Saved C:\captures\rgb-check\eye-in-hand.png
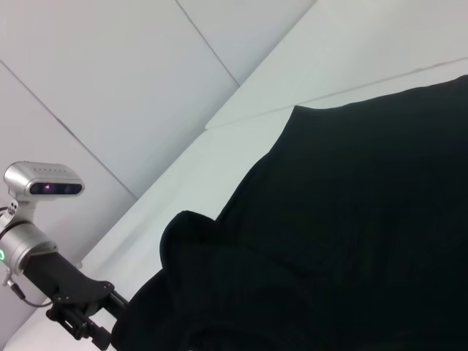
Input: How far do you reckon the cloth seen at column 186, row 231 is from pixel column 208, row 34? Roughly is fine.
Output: 69cm
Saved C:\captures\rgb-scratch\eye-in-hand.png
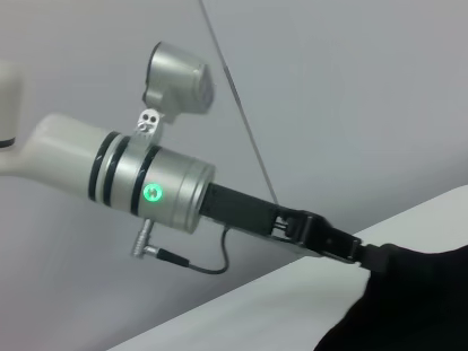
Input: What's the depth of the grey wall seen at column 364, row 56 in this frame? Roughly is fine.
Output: 80cm
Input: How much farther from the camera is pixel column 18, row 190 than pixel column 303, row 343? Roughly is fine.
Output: 14cm
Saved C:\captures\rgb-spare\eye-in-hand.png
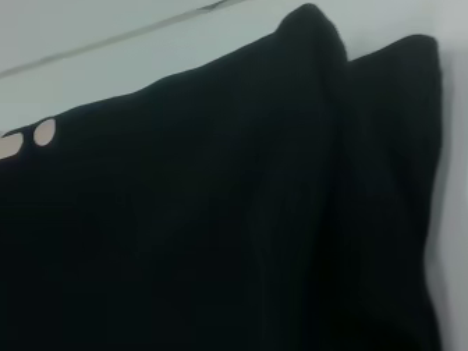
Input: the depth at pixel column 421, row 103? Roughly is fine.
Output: 32cm
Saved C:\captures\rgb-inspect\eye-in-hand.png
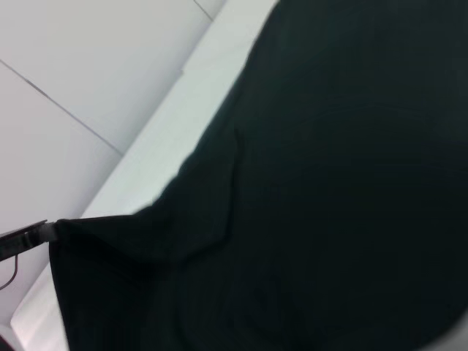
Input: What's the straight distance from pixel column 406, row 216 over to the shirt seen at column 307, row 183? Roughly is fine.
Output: 11cm
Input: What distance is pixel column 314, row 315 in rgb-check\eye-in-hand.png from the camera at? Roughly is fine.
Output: 36cm
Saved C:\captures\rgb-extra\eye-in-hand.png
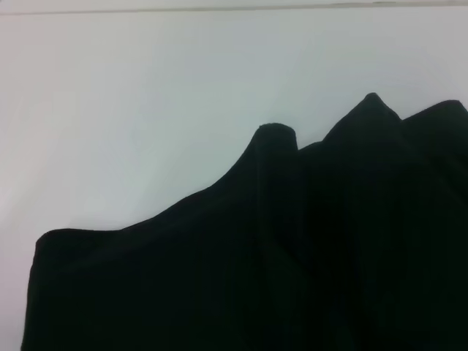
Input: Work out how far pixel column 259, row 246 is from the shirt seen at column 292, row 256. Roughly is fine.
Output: 2cm
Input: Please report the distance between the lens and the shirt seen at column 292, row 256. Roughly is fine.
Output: 24cm
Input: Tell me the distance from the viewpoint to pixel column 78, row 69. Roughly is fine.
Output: 46cm
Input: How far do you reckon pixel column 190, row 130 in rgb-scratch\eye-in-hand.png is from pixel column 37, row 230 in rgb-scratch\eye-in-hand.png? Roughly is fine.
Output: 20cm
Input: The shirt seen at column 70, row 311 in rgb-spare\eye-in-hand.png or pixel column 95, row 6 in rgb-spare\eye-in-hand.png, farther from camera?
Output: pixel column 95, row 6 in rgb-spare\eye-in-hand.png
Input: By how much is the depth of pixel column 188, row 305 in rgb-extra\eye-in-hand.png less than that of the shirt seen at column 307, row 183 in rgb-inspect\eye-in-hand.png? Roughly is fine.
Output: 14cm
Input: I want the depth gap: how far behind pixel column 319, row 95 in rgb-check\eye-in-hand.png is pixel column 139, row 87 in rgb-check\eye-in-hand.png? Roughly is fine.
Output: 27cm
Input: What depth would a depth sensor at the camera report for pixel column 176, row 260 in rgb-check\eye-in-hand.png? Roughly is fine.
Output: 52cm
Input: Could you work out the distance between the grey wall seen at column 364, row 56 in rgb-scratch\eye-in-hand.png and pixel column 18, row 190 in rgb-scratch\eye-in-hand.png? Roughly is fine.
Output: 41cm
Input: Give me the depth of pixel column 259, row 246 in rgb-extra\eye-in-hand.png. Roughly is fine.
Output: 25cm
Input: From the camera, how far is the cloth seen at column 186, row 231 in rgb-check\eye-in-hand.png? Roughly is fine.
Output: 54cm
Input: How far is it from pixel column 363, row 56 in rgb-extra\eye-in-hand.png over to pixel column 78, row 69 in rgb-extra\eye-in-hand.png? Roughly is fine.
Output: 30cm
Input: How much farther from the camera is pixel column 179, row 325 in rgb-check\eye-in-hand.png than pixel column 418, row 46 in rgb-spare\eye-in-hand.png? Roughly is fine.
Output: 12cm
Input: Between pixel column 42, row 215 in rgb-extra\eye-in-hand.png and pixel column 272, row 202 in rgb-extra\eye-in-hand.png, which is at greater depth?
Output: pixel column 42, row 215 in rgb-extra\eye-in-hand.png
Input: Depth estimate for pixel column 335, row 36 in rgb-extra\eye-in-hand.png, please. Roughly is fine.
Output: 33cm
